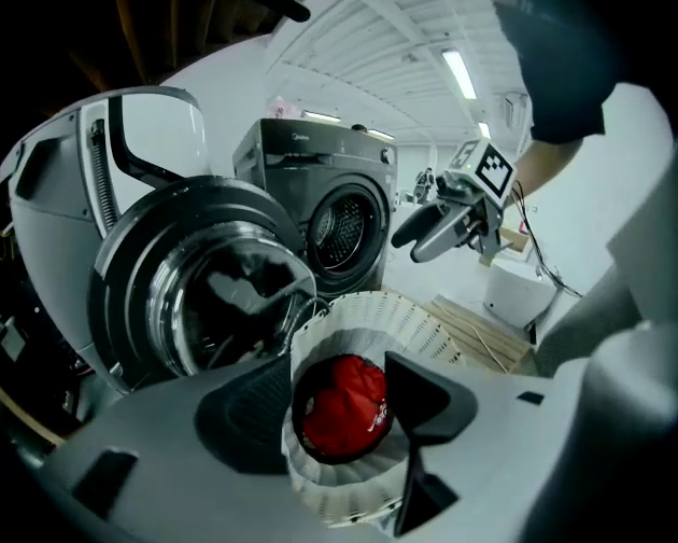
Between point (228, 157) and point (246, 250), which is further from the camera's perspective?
point (228, 157)

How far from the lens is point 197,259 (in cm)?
17.7

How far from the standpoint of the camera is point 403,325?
0.426m

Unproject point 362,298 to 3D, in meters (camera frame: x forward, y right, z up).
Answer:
(0.417, 0.060, -0.071)

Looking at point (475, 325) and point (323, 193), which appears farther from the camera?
point (475, 325)

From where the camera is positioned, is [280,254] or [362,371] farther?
[362,371]

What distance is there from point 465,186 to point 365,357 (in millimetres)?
553

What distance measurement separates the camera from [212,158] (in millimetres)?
1100

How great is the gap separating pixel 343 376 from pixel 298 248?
41.3 cm

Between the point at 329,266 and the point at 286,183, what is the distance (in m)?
0.414

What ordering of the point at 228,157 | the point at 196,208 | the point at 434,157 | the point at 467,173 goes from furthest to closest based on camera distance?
1. the point at 434,157
2. the point at 228,157
3. the point at 196,208
4. the point at 467,173

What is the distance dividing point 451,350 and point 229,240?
463 millimetres

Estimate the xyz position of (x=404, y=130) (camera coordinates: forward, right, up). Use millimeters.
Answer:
(3884, 1982, 4278)

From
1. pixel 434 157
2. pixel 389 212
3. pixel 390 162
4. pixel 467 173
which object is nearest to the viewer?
pixel 467 173

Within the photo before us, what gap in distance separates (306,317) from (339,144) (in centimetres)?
48.8

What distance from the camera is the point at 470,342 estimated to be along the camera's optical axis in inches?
32.47

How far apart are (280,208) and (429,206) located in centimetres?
28.5

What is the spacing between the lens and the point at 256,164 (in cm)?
35.2

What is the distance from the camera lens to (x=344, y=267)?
0.734m

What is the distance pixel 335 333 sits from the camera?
44.8 centimetres

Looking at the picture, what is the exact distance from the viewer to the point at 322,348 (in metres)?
0.459

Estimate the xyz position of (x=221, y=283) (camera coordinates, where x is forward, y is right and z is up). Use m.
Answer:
(0.204, -0.169, -0.017)

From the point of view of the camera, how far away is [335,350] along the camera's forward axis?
0.503 m
